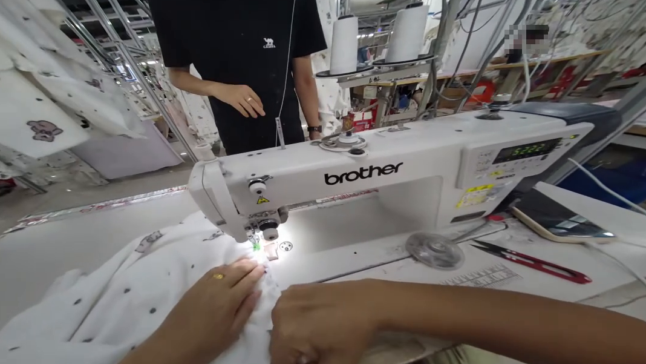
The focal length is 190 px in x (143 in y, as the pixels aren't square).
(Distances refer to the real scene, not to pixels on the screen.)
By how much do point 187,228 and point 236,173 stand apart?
0.246 meters

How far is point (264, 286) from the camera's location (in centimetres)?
25.6

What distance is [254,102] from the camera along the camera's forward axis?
490mm

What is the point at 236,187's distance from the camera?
17.4 cm

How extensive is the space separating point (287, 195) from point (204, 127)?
2170 millimetres

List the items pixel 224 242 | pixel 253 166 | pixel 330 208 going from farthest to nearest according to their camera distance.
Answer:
pixel 330 208 > pixel 224 242 > pixel 253 166

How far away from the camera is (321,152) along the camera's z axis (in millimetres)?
213

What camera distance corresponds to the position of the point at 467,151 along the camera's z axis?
247 mm

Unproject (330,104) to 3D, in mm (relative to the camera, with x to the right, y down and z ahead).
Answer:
(27, -458, 859)

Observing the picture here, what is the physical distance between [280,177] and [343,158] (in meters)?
0.072

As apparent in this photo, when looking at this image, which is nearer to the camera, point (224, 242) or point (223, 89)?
point (224, 242)

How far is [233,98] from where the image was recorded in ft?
1.541

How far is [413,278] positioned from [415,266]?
0.074ft

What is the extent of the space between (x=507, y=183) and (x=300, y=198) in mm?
313

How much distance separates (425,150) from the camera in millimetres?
232

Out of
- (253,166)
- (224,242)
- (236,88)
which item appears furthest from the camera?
(236,88)

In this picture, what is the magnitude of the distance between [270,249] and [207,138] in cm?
225.4

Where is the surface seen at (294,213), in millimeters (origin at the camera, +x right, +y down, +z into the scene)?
(-62, 89, 403)

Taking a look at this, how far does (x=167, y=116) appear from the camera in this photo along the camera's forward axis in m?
1.739

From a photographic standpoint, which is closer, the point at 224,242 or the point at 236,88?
the point at 224,242

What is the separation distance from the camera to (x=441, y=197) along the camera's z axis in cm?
30.7

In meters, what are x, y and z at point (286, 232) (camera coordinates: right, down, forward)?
(-0.071, 0.128, 0.356)

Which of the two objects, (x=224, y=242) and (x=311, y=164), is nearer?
(x=311, y=164)
